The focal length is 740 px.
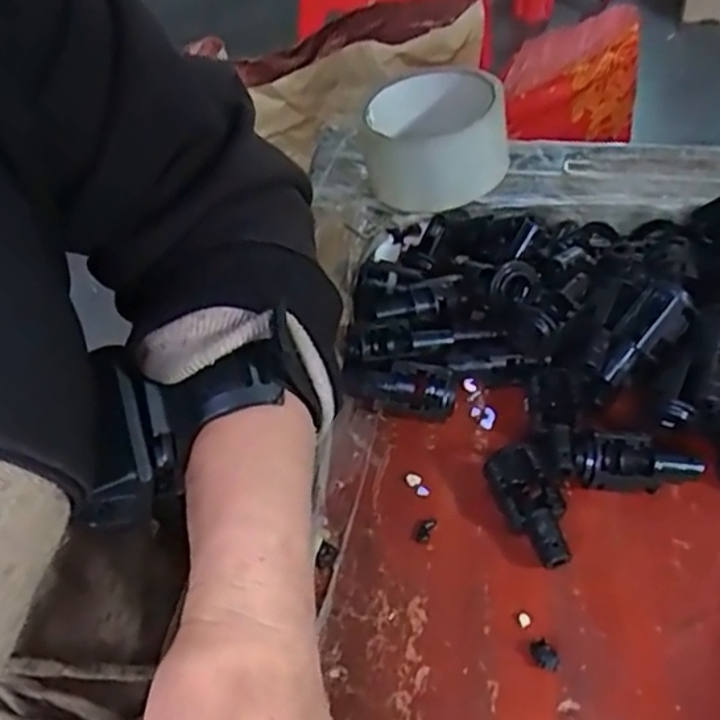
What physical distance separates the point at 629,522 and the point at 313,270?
0.179 m

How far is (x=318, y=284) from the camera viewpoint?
0.287 meters

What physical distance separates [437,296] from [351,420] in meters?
0.086

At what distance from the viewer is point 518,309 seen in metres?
0.371

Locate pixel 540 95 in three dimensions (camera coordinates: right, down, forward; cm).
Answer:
(18.6, -27.3, 76.4)

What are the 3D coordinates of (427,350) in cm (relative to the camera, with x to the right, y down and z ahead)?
(3.5, -0.5, 38.4)

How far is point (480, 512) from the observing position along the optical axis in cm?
33.2

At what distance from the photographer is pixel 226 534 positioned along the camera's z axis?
21.4 cm

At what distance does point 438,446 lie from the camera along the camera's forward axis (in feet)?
1.172

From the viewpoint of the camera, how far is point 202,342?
0.249 meters

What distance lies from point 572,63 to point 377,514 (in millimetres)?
618

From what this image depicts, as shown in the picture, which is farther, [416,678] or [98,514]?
[416,678]

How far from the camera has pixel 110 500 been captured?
246 millimetres

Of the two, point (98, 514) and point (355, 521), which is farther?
point (355, 521)

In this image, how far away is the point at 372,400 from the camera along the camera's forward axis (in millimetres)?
371

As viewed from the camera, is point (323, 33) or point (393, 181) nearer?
point (393, 181)

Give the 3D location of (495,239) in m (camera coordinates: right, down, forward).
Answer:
(0.079, -0.071, 0.433)

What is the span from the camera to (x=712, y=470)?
341 mm

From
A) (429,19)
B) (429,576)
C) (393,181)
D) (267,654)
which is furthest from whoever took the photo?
(429,19)

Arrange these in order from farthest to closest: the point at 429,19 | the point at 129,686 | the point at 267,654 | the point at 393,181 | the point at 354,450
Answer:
the point at 429,19 → the point at 393,181 → the point at 354,450 → the point at 129,686 → the point at 267,654

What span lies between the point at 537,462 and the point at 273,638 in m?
0.165

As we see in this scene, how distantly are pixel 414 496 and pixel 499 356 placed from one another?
82mm
